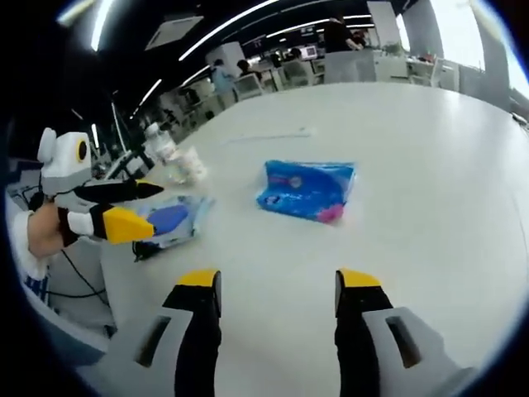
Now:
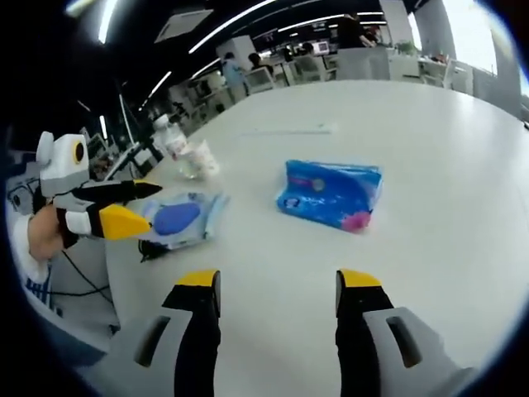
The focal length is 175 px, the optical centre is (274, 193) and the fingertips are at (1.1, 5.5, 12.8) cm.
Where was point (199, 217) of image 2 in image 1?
[188, 217]
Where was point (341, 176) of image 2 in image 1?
[317, 173]
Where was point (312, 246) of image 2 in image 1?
[289, 239]
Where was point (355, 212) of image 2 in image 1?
[330, 206]
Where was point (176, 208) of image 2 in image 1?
[167, 211]
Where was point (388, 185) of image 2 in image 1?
[364, 180]
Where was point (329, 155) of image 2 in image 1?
[310, 156]
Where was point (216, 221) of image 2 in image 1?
[203, 220]
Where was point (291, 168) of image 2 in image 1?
[271, 168]
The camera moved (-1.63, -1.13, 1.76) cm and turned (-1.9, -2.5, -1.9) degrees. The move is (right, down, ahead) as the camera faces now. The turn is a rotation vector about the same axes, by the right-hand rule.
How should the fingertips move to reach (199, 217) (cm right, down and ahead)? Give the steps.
In image 1: (188, 217)
Lens distortion: small
With the camera's turn undone = (188, 217) rotated by (1.9, 2.5, 1.9) degrees = (197, 208)
Disparity in y = 208 - 217 = -9 px, too small to triangulate
Estimated depth ≈ 27.1 cm
Right of the camera ≈ -12.4 cm
Down from the camera ≈ 3.9 cm
Offset = (right, down, depth) - fingertips = (-12.4, 3.9, 27.1) - (1.1, 5.5, 12.8) = (-13.5, -1.6, 14.3) cm
Between the fingers? no
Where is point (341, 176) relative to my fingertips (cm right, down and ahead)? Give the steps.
In image 1: (317, 173)
Lens distortion: too large to triangulate
Estimated depth ≈ 21.0 cm
Right of the camera ≈ 8.5 cm
Down from the camera ≈ -2.1 cm
Offset = (right, down, depth) - fingertips = (8.5, -2.1, 21.0) - (1.1, 5.5, 12.8) = (7.4, -7.6, 8.2) cm
Between the fingers? no
